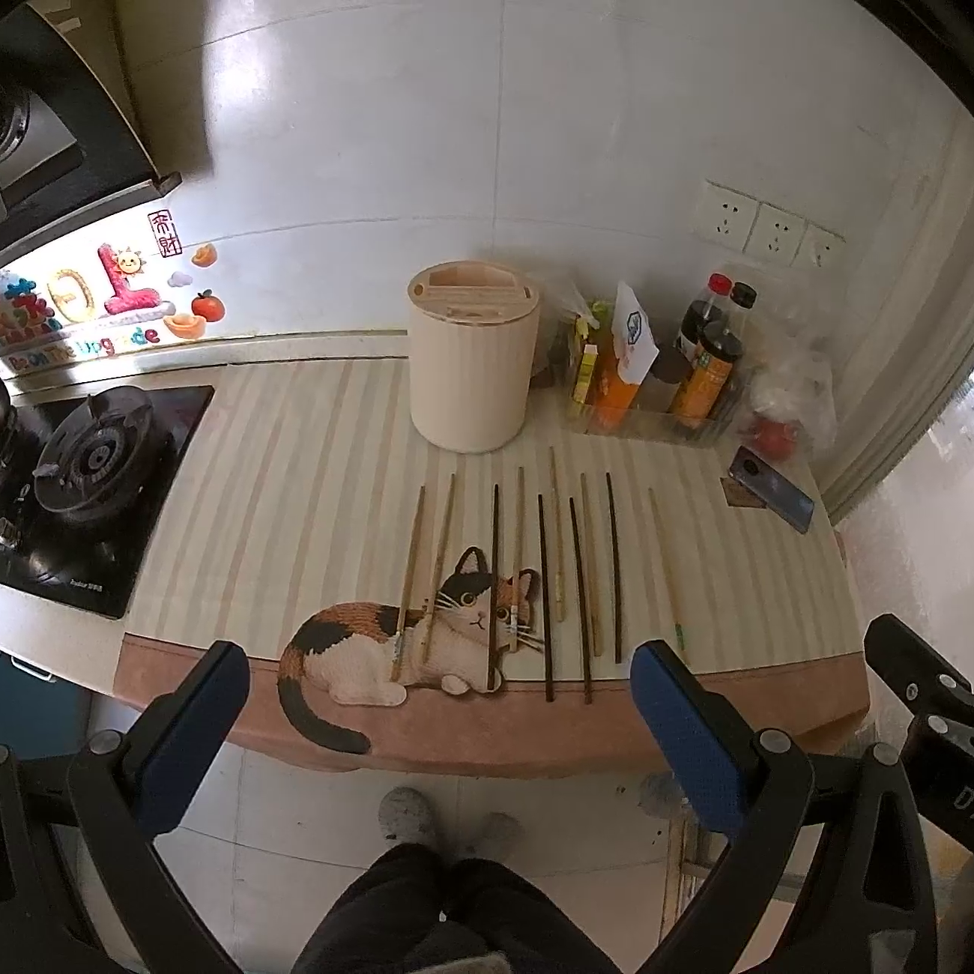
Operator: need width of the beige utensil holder seen at [474, 312]
Measure in centimetres. Leave out the unit.
Robot: 11.3
Operator: Looking at this photo, what's the depth of the black stove seen at [58, 518]? Measure in centimetres. Leave out the unit.
Robot: 43.1
Operator: So how far away from us is the beige utensil holder seen at [474, 312] in this picture? Measure in centimetres. Leave out the unit.
Robot: 35.2
